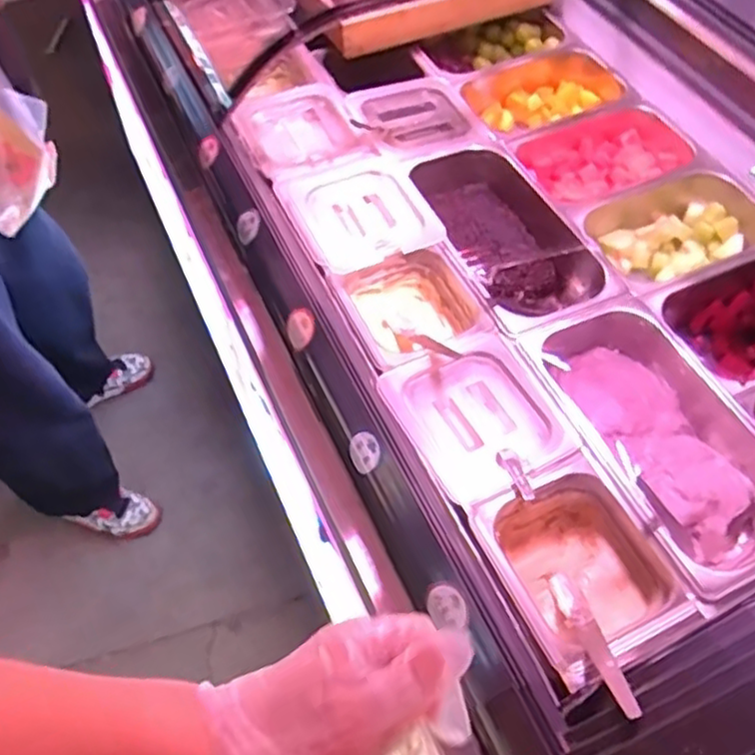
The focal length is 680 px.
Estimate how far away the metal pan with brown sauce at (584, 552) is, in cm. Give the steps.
Endpoints: (512, 482), (624, 665)
Actual span ~ 20.8 cm
Apparent span = sqrt((624 - 512)**2 + (665 - 482)**2) = 215 px
Depth = focal length * actual span / apparent span = 680 * 20.8 / 215 = 65.8 cm
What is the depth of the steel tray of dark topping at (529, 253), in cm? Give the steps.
Endpoints: (434, 157), (569, 314)
Actual span ~ 27.7 cm
Apparent span = sqrt((569 - 434)**2 + (314 - 157)**2) = 207 px
Depth = focal length * actual span / apparent span = 680 * 27.7 / 207 = 91.0 cm
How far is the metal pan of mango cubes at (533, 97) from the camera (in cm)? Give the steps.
Endpoints: (475, 114), (610, 69)
Actual span ~ 22.7 cm
Apparent span = sqrt((610 - 475)**2 + (114 - 69)**2) = 142 px
Depth = focal length * actual span / apparent span = 680 * 22.7 / 142 = 108.7 cm
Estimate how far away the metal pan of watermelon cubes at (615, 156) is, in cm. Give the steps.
Endpoints: (537, 184), (679, 132)
Actual span ~ 22.2 cm
Apparent span = sqrt((679 - 537)**2 + (184 - 132)**2) = 151 px
Depth = focal length * actual span / apparent span = 680 * 22.2 / 151 = 100.0 cm
